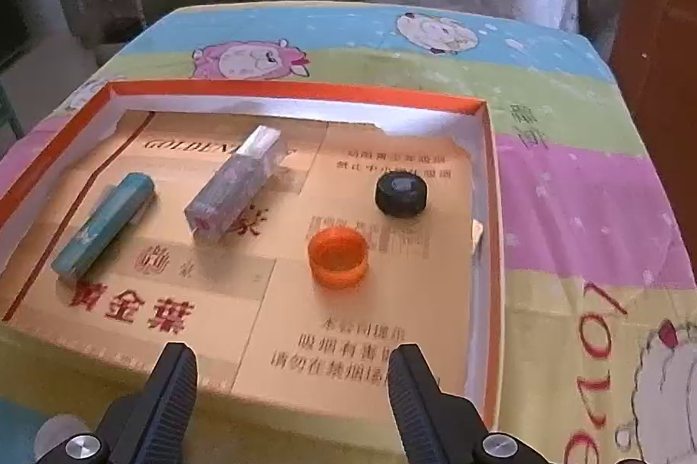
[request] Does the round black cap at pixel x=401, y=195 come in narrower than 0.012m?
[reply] Nope.
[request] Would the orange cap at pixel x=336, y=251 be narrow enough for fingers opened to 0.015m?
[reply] Nope.
